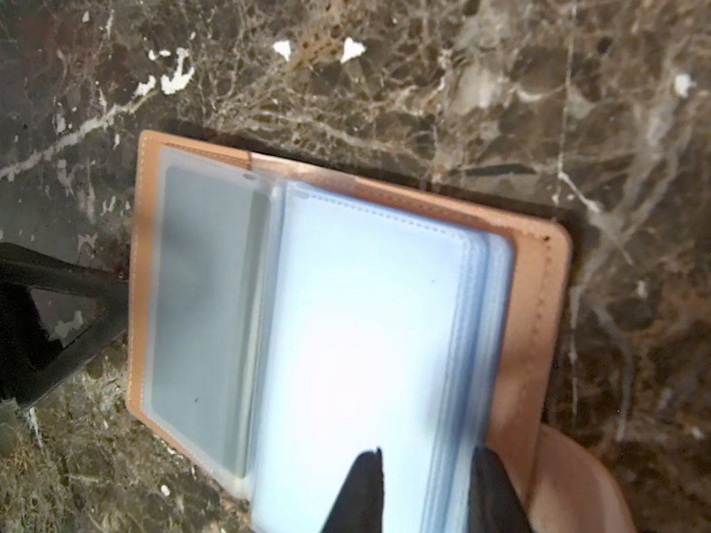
- the open card holder near [540, 292] horizontal side vs hand: Right.
- TCP approach distance the open card holder near [540, 292]: 0.8 in.
- Cam view up-or-down from the tool axis for the open card holder near [540, 292]: Up.
